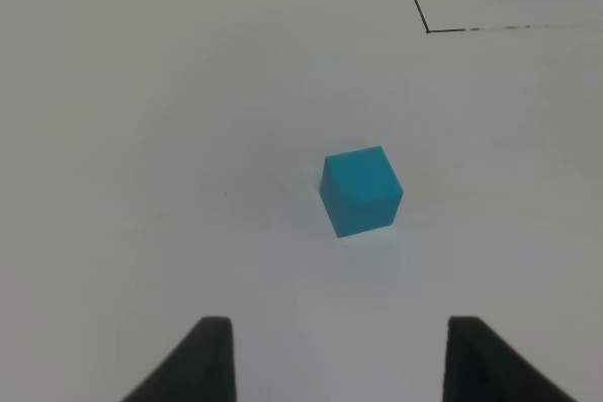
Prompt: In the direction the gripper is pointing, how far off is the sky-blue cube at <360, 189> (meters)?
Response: 0.246 meters.

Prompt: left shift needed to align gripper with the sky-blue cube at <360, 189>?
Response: No.

